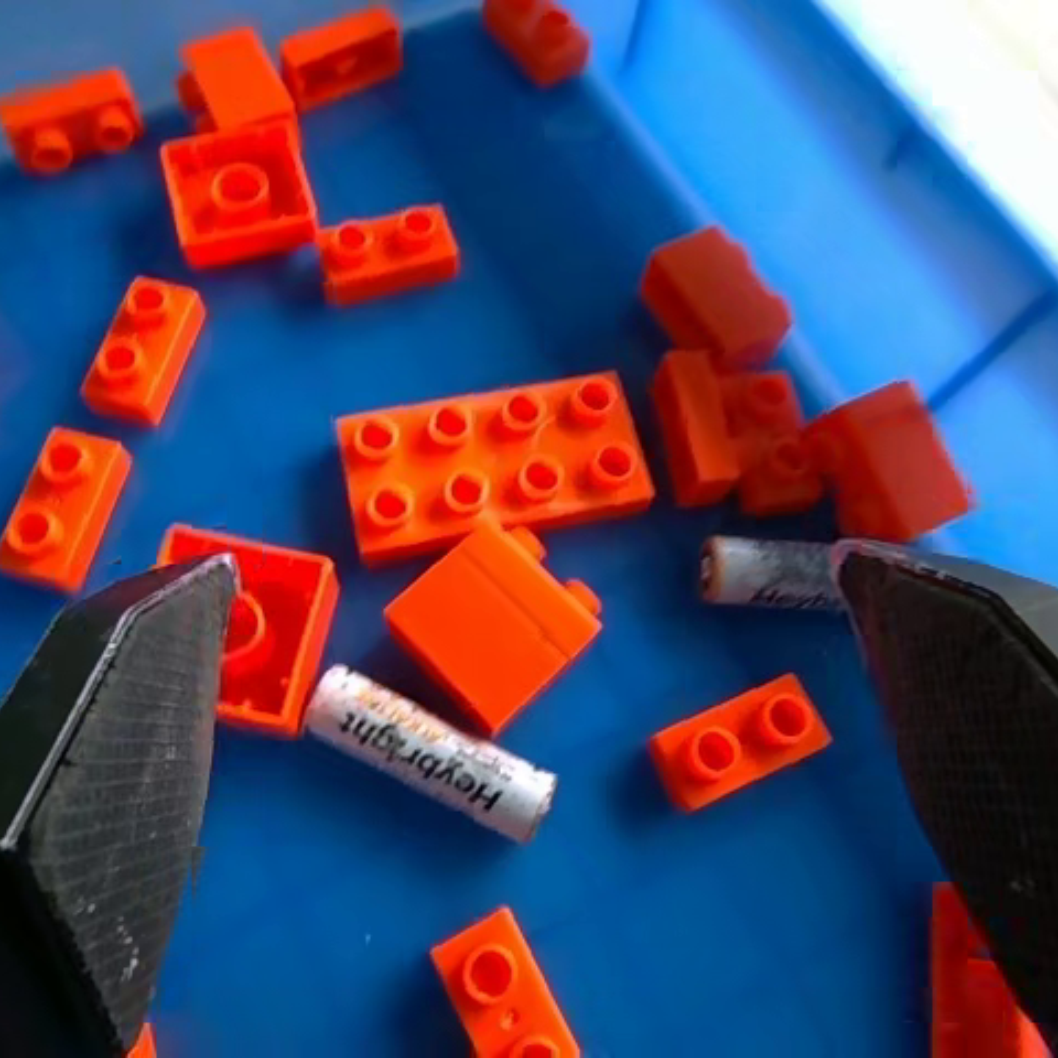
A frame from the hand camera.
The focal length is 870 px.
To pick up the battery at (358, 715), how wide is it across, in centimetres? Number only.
1.2
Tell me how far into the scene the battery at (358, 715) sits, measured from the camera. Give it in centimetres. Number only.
15.1
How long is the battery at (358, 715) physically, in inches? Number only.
1.8
